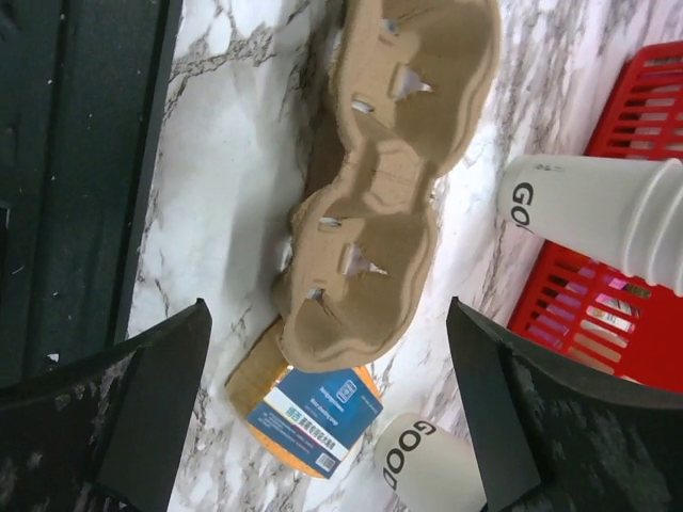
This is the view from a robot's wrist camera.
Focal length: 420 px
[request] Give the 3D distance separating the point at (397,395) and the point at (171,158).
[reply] 27.5 centimetres
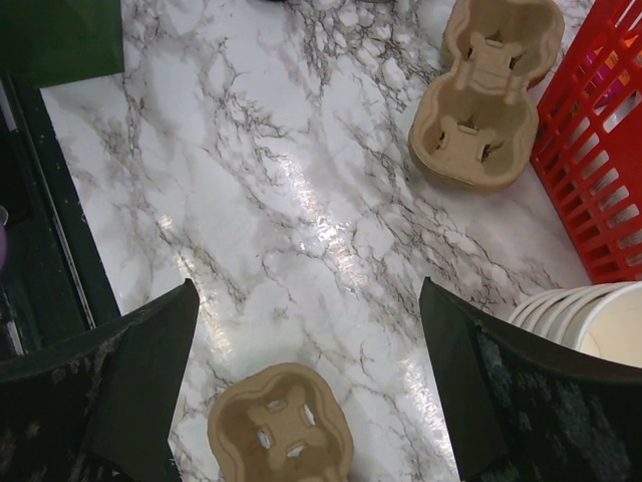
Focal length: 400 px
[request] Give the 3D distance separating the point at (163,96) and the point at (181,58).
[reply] 5.3 centimetres
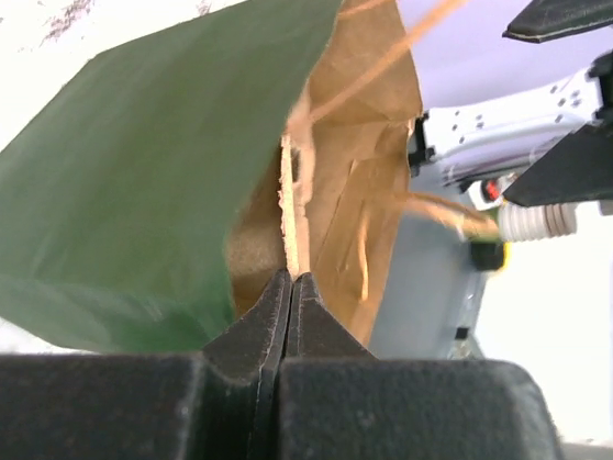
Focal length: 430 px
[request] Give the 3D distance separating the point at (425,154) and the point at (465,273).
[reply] 42.8 centimetres
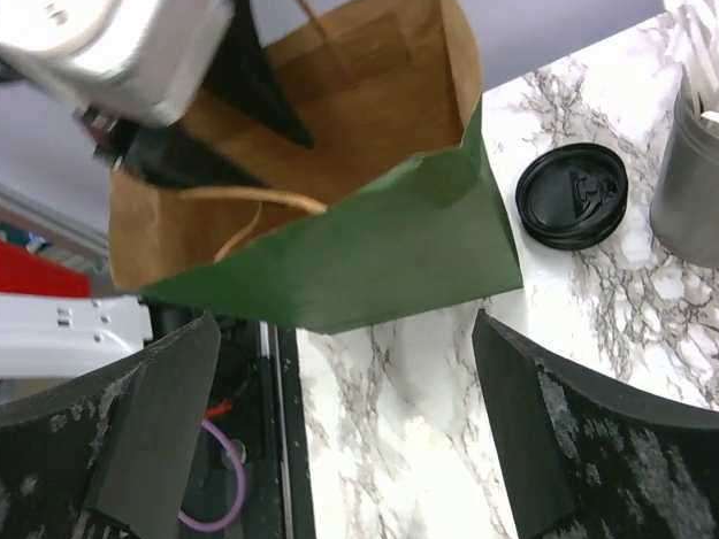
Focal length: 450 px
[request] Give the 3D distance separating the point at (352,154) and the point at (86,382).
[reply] 28.4 centimetres
